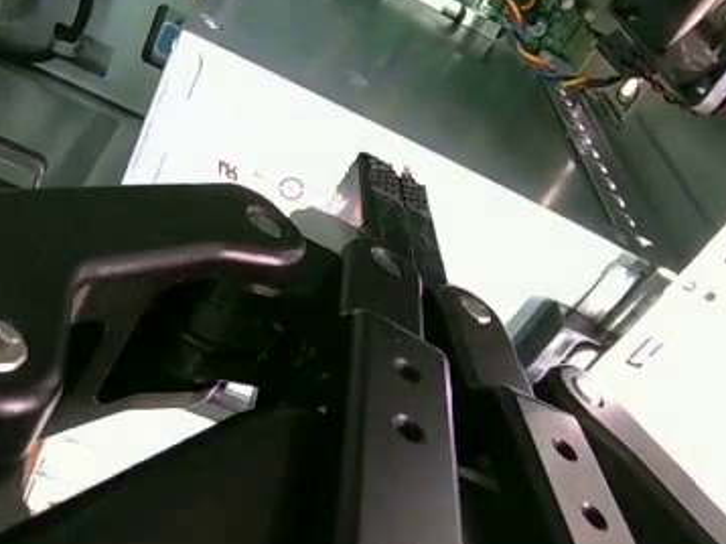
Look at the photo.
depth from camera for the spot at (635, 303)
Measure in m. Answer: 0.227m
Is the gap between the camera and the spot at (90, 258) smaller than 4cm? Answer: no
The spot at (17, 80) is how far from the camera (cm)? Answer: 33.6cm
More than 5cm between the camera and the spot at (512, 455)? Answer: yes
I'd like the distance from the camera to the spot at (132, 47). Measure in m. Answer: 0.347m
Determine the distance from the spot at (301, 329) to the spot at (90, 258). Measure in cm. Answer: 3.7cm
